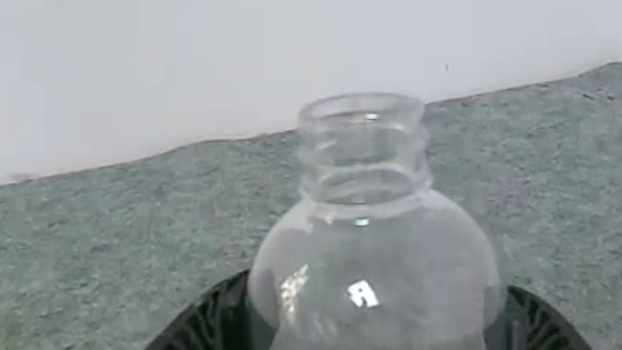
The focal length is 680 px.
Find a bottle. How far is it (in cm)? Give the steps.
Location: (374, 290)
Endpoints: (250, 304), (504, 304)
Size in pixels = 504 - 250 = 254 px
Physical size ≈ 4.4 cm
Distance = focal length * physical size / size in pixels = 680 * 4.4 / 254 = 11.8 cm
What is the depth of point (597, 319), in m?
0.36
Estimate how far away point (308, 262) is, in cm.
11.4
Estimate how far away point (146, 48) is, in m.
0.47
